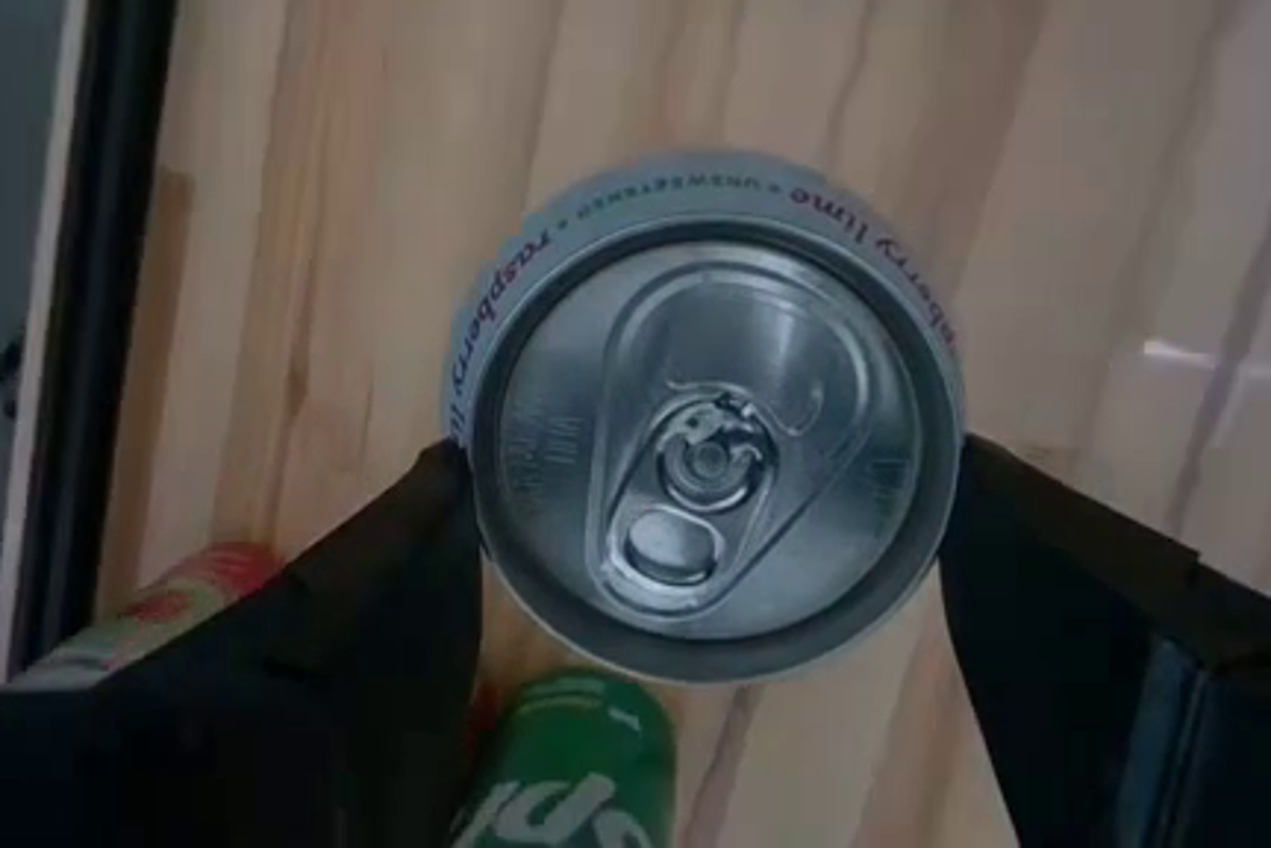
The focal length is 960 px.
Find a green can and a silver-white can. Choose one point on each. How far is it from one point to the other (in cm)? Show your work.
Green can: pixel (575, 790), depth ≈ 26.2 cm
Silver-white can: pixel (704, 393), depth ≈ 10.1 cm
Offset across the image ≈ 12.2 cm
Depth offset = 26.2 - 10.1 = 16.1 cm
Total distance = √(offset across the image² + depth offset²) = √(12.2² + 16.1²) = 20.2 cm
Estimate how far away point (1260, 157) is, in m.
0.278
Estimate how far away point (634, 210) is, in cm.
9.8
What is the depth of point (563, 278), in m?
0.098
